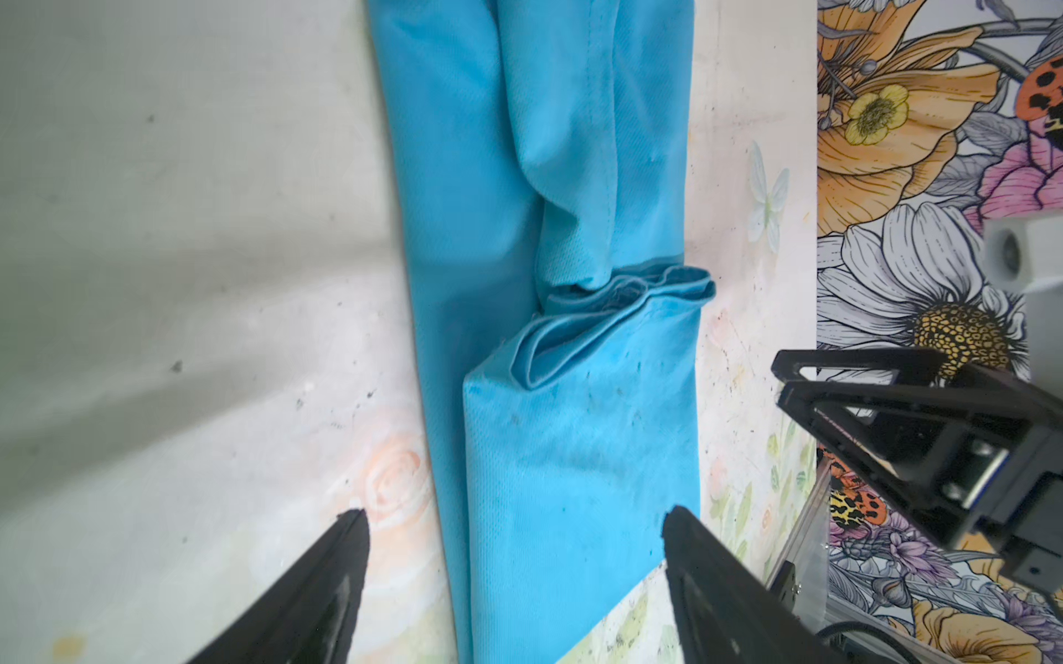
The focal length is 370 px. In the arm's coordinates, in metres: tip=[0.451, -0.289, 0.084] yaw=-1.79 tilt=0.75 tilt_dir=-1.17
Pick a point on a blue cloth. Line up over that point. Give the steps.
Blue cloth: at (537, 95)
Spot straight below the gripper: (407, 447)
Offset right in the picture ≈ 0.048 m
Offset up in the picture ≈ 0.134 m
Picture right, in the arm's axes = (cos(yaw), sin(yaw)) = (cos(-1.79), sin(-1.79)) = (-0.217, -0.976)
Picture up, in the arm's axes = (-sin(yaw), cos(yaw)) = (0.976, -0.217)
Move = offset right * picture right + offset up * picture up = 0.048 * (-0.217, -0.976) + 0.134 * (0.976, -0.217) = (0.120, -0.076) m
Target = tip + move = (0.451, -0.289) + (0.120, -0.076) = (0.571, -0.365) m
Length of the move = sqrt(0.120^2 + (-0.076)^2) = 0.142 m
Lined up before moving (within 0.02 m)? 0.142 >= 0.02, so no
